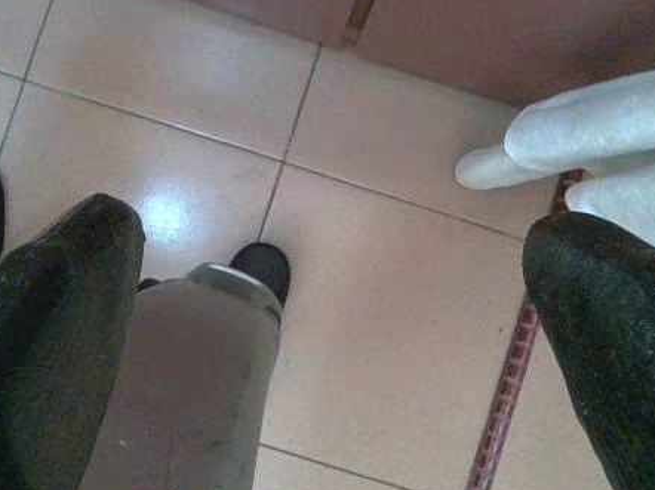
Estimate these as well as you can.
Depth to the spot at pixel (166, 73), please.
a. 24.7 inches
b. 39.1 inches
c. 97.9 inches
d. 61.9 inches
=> a
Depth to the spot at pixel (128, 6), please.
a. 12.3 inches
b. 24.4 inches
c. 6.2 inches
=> b
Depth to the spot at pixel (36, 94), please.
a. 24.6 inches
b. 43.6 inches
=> a
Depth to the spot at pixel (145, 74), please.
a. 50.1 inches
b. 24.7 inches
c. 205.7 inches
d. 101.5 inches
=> b
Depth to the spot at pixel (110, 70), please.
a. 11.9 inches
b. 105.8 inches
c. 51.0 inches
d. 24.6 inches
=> d
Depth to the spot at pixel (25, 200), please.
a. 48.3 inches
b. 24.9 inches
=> b
